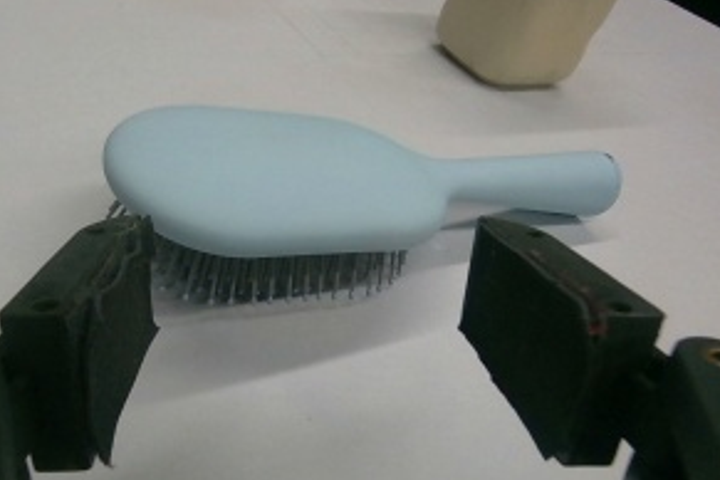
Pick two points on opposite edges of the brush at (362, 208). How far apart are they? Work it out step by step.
Real size ≈ 6.0 cm
Edge pixels: (362, 127), (362, 288)
Size in the image = 288 - 127 = 161 px
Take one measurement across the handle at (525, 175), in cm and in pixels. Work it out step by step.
Real size ≈ 2.2 cm
Edge pixels: (525, 157), (525, 209)
Size in the image = 209 - 157 = 52 px
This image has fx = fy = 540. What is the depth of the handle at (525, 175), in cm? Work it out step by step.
Depth = focal length · real size / size in the image = 540 · 2.2 / 52 = 22.8 cm
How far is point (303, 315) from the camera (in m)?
0.185
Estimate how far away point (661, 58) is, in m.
0.476
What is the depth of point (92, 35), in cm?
30.2
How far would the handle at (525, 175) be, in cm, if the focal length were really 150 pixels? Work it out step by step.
Depth = focal length · real size / size in the image = 150 · 2.2 / 52 = 6.3 cm
